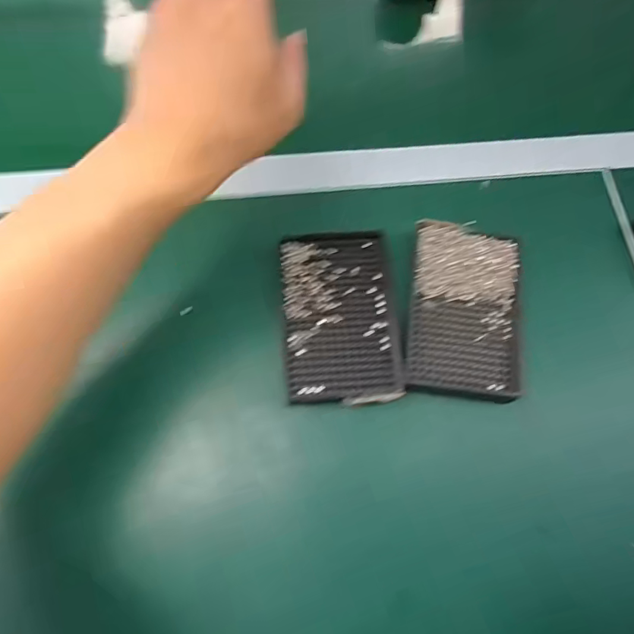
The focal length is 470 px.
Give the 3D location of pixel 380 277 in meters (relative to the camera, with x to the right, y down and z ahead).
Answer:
(0.053, -0.033, 0.388)

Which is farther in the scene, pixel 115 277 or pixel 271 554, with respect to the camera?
pixel 271 554

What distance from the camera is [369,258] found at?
0.39m

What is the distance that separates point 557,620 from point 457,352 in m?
0.28

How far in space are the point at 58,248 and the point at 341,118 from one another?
36.1 centimetres

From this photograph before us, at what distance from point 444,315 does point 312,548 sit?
32.8 centimetres

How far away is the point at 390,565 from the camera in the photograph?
518 millimetres

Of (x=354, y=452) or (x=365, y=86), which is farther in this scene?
(x=354, y=452)

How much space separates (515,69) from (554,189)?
0.96 metres

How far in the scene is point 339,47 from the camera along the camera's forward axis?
500 millimetres

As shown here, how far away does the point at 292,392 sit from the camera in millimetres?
353

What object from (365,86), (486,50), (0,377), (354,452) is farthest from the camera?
(486,50)

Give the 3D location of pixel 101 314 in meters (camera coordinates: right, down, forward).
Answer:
(-0.122, -0.001, 0.276)

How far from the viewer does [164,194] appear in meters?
0.27

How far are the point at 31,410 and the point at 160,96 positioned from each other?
0.18 metres

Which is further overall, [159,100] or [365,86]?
[365,86]

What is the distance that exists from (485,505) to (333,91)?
468 mm

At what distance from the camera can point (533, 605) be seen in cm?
44.0

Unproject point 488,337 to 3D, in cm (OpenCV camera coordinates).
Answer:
(13.6, 1.6, 37.0)

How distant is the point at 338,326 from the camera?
1.226ft

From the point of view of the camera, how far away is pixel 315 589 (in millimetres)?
525

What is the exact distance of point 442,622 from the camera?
483mm

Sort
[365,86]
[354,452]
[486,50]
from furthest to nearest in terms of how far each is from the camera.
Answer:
[486,50] > [354,452] > [365,86]
